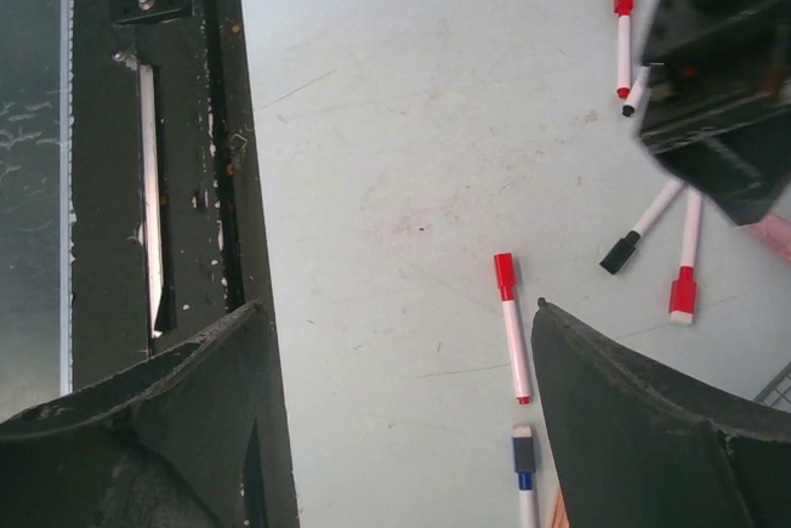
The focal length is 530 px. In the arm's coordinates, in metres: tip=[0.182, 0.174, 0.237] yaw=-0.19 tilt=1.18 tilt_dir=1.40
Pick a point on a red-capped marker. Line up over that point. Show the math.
Red-capped marker: at (501, 260)
Spot straight below the gripper: (418, 369)
Offset right in the picture ≈ 0.061 m
Offset up in the picture ≈ 0.075 m
Picture right, in the arm's axes = (cos(yaw), sin(yaw)) = (cos(-0.19), sin(-0.19)) = (0.982, -0.189)
Picture up, in the arm's axes = (-sin(yaw), cos(yaw)) = (0.189, 0.982)
Move = offset right · picture right + offset up · picture up = 0.061 · (0.982, -0.189) + 0.075 · (0.189, 0.982) = (0.074, 0.062) m
New position = tip + move = (0.182, 0.174) + (0.074, 0.062) = (0.256, 0.236) m
Distance to move = √(0.074² + 0.062²) = 0.097 m
Lined up to begin with (within 0.02 m)? 0.097 ≥ 0.02, so no
